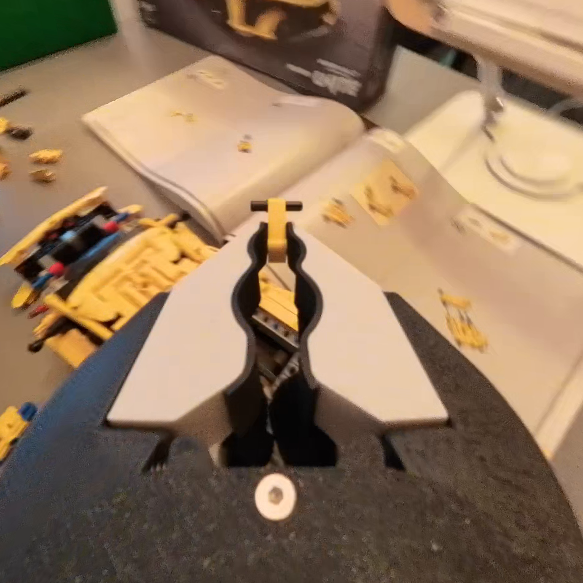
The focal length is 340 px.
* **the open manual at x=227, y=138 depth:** 13.0 in
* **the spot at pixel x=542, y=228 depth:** 11.7 in
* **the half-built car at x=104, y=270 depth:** 7.9 in
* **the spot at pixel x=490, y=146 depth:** 13.5 in
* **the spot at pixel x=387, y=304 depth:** 3.6 in
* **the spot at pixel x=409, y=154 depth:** 12.0 in
